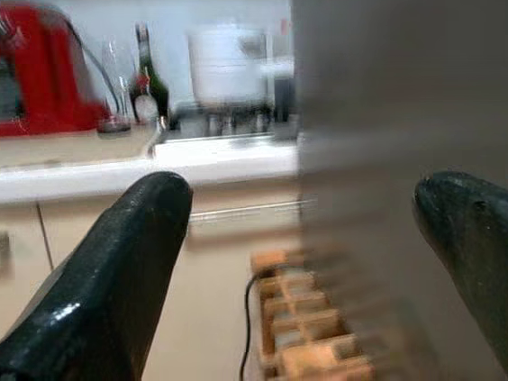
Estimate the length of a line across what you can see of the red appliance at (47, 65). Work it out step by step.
Physical size ≈ 28.1 cm
Edges: (47, 7), (47, 132)
Size in pixels = 132 - 7 = 125 px
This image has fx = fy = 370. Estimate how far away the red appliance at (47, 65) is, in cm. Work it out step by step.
Depth = focal length × physical size / size in pixels = 370 × 28.1 / 125 = 83.2 cm
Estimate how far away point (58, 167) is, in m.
0.528
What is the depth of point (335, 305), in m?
0.455
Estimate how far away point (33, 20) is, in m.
0.804
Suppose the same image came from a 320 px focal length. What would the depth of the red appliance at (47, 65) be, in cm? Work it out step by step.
Depth = focal length × physical size / size in pixels = 320 × 28.1 / 125 = 71.9 cm
